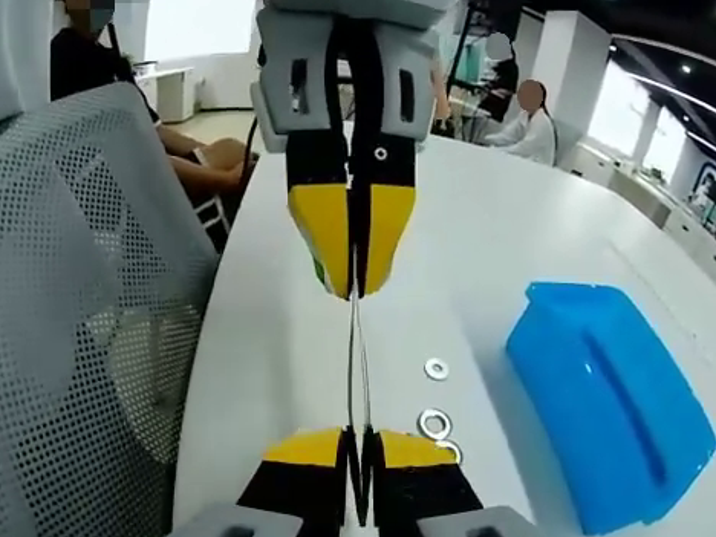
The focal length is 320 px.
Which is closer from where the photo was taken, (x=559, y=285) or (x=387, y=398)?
(x=387, y=398)

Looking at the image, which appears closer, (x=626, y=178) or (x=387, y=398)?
(x=387, y=398)

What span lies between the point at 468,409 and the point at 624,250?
0.513 metres

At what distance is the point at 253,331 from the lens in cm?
19.1

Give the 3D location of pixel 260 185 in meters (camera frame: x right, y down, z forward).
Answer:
(-0.114, -0.098, 0.362)

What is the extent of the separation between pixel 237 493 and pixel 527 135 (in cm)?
242.0

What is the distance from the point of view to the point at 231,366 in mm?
167

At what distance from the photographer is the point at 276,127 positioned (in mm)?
110

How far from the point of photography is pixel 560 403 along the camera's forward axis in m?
0.147

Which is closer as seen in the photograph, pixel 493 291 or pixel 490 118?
pixel 493 291

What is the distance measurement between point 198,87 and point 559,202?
15.586 feet

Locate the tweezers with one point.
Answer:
(357, 355)

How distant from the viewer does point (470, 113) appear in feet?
7.028

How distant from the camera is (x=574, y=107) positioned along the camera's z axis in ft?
10.605

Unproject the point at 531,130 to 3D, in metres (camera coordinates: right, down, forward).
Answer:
(1.209, -0.987, 1.897)

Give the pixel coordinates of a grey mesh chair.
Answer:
(40, 309)

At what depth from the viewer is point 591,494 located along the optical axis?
104mm

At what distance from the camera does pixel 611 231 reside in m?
0.496

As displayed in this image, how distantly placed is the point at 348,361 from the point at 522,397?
11.5cm
